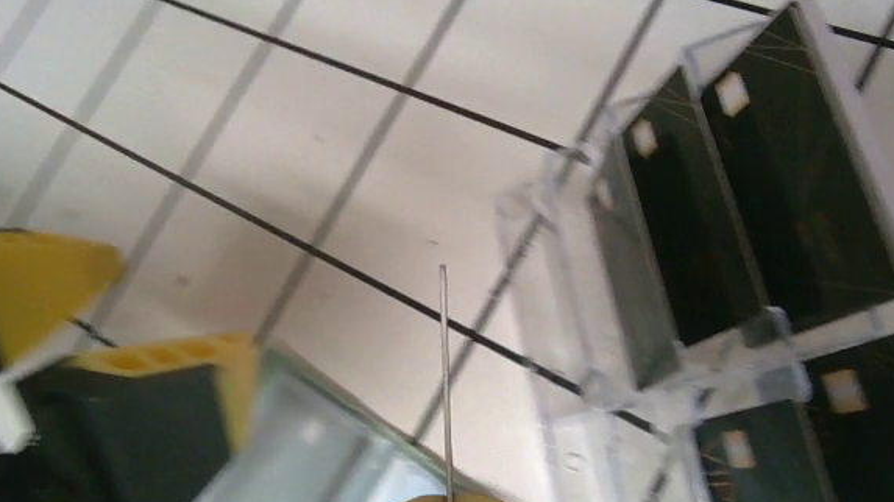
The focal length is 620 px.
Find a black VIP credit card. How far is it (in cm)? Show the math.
Pixel: (787, 117)
Endpoints: (758, 33), (853, 312)
Size in pixels = sqrt((853 - 758)**2 + (312 - 33)**2) = 295 px
True size ~ 8.4 cm
Distance = focal length * true size / size in pixels = 620 * 8.4 / 295 = 17.7 cm
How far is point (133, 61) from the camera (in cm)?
39.2
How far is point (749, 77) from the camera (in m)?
0.180
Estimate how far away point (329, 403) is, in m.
0.299
